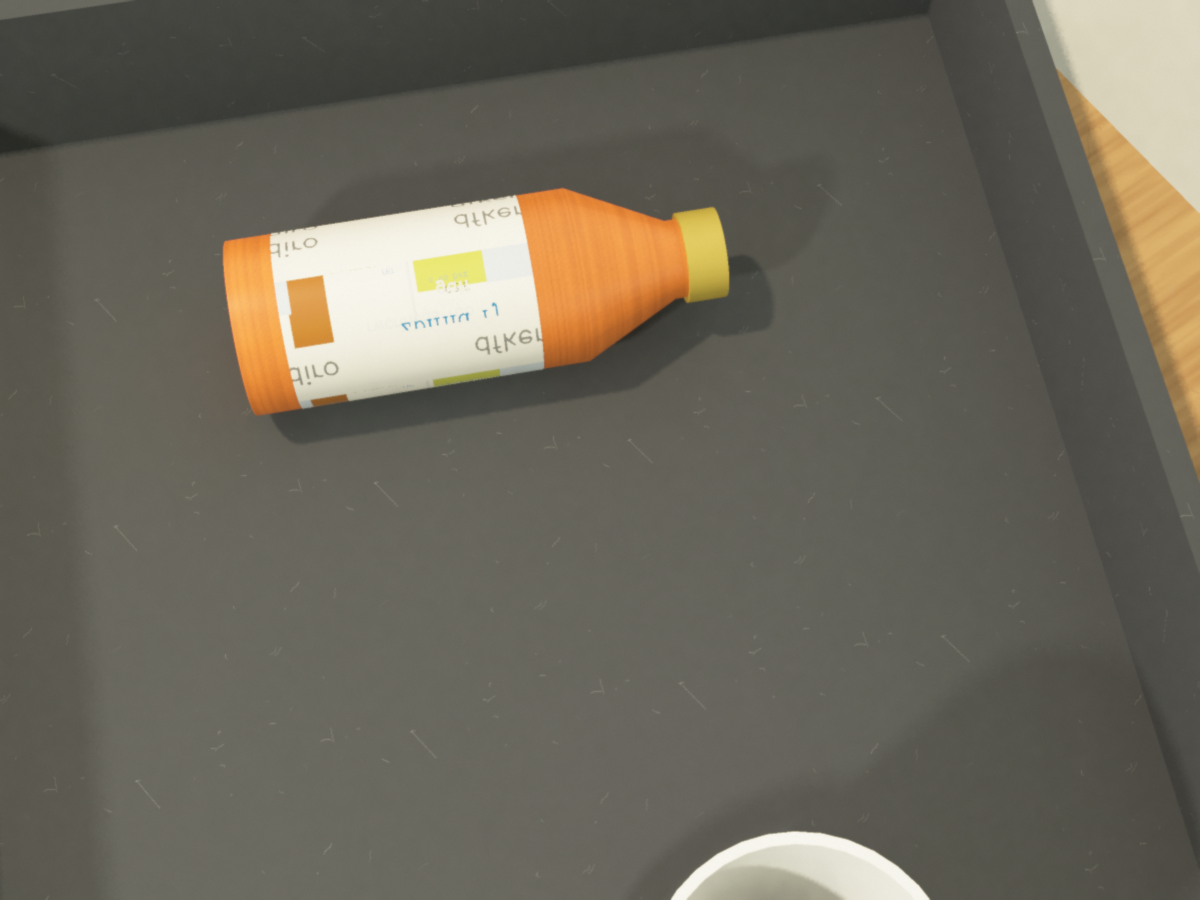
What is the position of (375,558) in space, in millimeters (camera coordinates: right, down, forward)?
(-73, 35, 586)

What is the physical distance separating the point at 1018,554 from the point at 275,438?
0.816 ft

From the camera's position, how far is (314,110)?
2.152 ft

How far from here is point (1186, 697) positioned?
1.753ft

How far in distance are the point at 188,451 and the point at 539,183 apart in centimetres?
15.6

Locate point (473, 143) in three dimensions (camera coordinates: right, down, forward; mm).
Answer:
(-46, -111, 651)

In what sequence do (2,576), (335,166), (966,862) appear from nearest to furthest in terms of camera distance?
(966,862)
(2,576)
(335,166)

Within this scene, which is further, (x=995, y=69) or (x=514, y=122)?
(x=514, y=122)

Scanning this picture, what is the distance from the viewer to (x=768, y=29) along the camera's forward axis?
26.22 inches

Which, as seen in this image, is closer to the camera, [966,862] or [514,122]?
[966,862]

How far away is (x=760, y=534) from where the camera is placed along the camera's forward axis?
59.0cm

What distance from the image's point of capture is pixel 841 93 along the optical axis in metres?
0.660

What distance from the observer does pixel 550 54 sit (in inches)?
25.80

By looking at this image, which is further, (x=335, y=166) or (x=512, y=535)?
(x=335, y=166)

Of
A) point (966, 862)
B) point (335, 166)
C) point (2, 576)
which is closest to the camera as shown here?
point (966, 862)

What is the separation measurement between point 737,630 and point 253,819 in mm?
162

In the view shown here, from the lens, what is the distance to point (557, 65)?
0.662 metres

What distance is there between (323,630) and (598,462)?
0.106 meters

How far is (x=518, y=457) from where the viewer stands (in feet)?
1.972

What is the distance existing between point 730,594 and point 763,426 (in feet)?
0.200

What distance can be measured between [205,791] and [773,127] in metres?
0.305

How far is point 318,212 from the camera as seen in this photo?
2.095ft

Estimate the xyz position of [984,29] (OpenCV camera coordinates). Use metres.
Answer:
(0.131, -0.143, 0.614)
